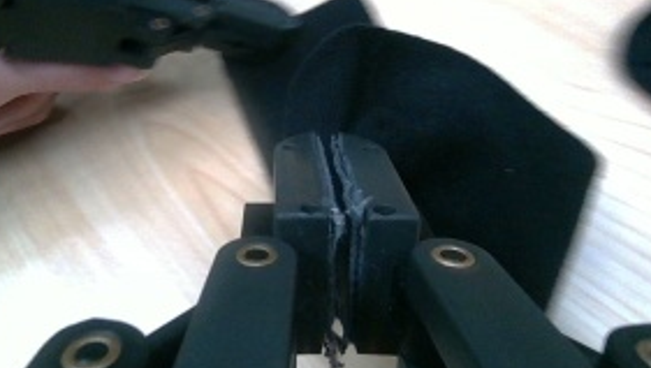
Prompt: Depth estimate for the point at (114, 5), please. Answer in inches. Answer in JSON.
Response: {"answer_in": 6.6}

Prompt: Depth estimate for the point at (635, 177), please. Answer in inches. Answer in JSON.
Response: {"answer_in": 7.2}

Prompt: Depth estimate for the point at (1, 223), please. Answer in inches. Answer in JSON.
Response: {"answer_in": 8.5}

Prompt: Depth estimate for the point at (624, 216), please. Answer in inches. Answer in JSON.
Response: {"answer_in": 7.0}

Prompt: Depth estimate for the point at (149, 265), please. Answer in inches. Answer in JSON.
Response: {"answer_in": 7.7}

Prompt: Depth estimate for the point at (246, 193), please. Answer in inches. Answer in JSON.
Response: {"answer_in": 8.0}

